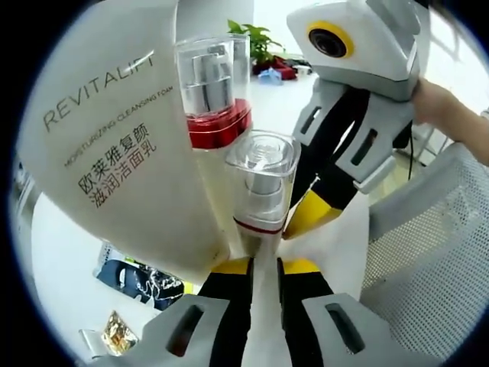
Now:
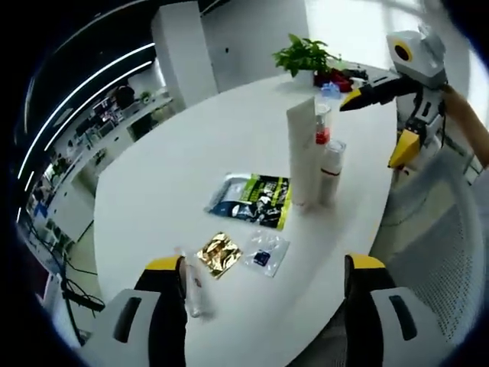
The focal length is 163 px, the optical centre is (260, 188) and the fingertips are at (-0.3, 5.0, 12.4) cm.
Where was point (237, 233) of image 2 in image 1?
[131, 317]
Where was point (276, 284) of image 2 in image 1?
out of view
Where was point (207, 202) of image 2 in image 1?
[95, 262]
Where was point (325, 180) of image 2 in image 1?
[248, 235]
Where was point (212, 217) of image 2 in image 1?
[101, 286]
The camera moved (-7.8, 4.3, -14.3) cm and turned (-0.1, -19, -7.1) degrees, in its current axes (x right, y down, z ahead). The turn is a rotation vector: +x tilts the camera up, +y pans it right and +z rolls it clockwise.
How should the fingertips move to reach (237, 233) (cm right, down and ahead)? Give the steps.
Same point in image 1: (131, 317)
Lens distortion: too large to triangulate
Depth ≈ 27.1 cm
Right of the camera ≈ -4.0 cm
Down from the camera ≈ 7.8 cm
From the fingertips = (right, down, depth) − fingertips = (-4.0, 7.8, 27.1) − (-0.3, 5.0, 12.4) = (-3.7, 2.8, 14.7) cm
Between the fingers? no
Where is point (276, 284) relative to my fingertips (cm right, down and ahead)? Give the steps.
Same point in image 1: out of view, so can't triangulate
Depth ≈ 20.4 cm
Right of the camera ≈ 2.3 cm
Down from the camera ≈ 13.9 cm
From the fingertips = (right, down, depth) − fingertips = (2.3, 13.9, 20.4) − (-0.3, 5.0, 12.4) = (2.6, 8.9, 8.0) cm
Between the fingers? no
